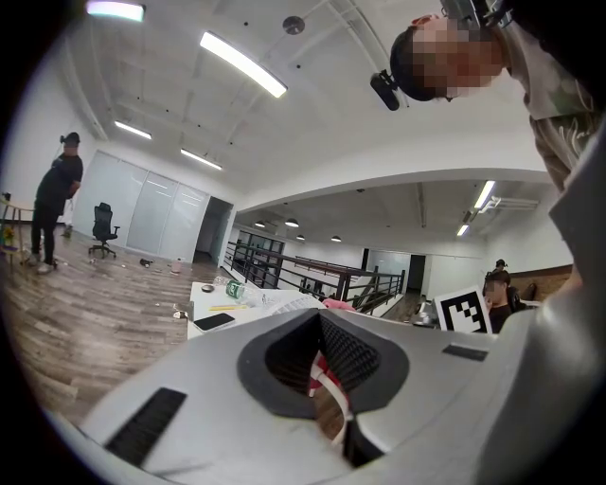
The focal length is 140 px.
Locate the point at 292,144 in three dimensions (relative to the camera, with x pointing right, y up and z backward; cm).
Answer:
(-58.5, 223.4, -309.5)

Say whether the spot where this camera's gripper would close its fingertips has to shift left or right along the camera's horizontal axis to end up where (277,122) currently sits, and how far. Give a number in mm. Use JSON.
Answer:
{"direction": "left", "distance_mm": 825}

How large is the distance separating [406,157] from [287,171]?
2.435 meters

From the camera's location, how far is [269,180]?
3.540 meters

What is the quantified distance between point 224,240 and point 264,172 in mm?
2632

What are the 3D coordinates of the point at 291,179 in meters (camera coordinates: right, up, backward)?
(-0.520, 1.181, -2.836)

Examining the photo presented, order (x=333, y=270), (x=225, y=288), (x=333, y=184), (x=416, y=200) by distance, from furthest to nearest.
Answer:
(x=416, y=200) > (x=333, y=184) > (x=333, y=270) > (x=225, y=288)

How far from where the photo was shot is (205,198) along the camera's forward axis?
152.33 inches

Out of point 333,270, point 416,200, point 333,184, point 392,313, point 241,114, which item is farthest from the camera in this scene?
point 416,200

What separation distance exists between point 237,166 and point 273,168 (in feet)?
6.081

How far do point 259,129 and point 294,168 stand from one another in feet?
4.401

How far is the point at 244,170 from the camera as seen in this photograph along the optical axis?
450.3cm

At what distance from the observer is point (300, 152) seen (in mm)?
2821

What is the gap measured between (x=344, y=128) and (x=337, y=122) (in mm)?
288

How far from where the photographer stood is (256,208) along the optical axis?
3.866 m

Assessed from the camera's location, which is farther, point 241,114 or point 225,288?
point 241,114

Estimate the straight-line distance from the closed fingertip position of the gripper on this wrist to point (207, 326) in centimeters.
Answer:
48.1

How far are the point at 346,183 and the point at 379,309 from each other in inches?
115.68

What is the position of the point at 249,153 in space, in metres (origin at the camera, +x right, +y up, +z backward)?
(-1.985, 2.445, -3.663)

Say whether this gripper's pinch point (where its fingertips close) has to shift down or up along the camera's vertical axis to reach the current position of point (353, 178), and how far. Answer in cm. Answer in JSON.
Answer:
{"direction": "up", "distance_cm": 81.6}

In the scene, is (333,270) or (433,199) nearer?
(333,270)

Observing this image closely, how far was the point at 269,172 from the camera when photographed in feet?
11.955

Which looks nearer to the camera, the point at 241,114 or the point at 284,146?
the point at 241,114

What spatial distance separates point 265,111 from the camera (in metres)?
2.233

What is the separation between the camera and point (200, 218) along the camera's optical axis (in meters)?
3.778

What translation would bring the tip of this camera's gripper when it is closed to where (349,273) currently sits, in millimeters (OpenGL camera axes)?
(401, -402, -1540)

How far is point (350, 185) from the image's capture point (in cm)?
187.0
